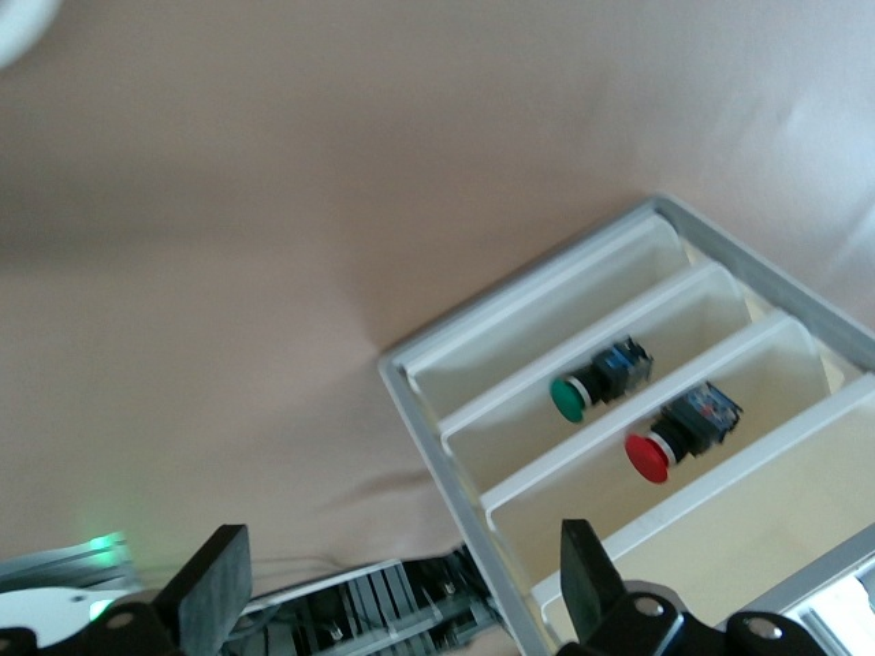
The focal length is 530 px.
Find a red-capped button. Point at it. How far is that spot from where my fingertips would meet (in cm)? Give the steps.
Where the fingertips would meet: at (408, 534), depth ≈ 16.4 cm
Red-capped button: at (645, 454), depth ≈ 36.7 cm
Forward = object depth − fingertip depth = 36.7 − 16.4 = 20.3 cm
Right of the fingertips ≈ 15.2 cm
Down from the fingertips ≈ 2.2 cm
Distance = √(forward² + right² + down²) = √(20.3² + 15.2² + 2.2²) = 25.5 cm
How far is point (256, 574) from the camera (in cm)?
62.6
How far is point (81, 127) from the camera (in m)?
0.252
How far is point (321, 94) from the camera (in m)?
0.288
